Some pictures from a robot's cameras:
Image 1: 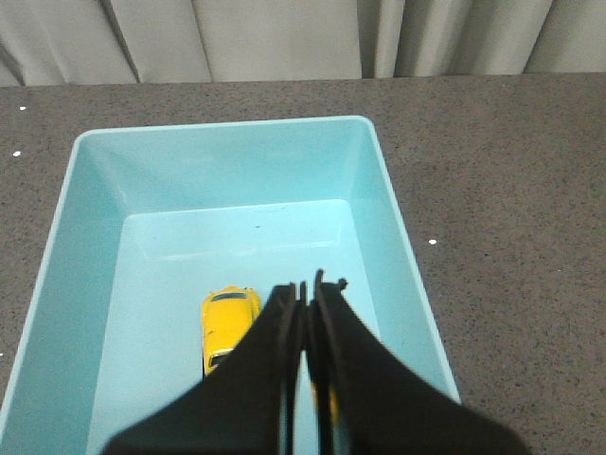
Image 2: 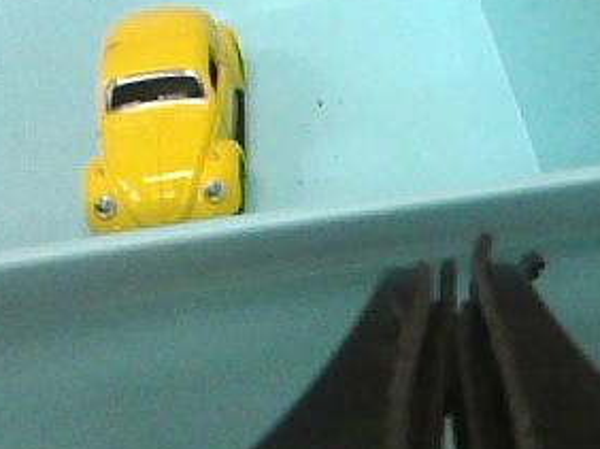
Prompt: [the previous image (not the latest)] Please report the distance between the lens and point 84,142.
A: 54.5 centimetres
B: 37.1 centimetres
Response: B

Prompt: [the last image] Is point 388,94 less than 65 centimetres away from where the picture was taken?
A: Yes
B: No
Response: A

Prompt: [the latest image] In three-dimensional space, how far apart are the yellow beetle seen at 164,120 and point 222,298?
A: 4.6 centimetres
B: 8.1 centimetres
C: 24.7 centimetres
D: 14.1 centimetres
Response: D

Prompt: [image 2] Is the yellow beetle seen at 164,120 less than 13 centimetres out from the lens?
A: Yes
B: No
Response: B

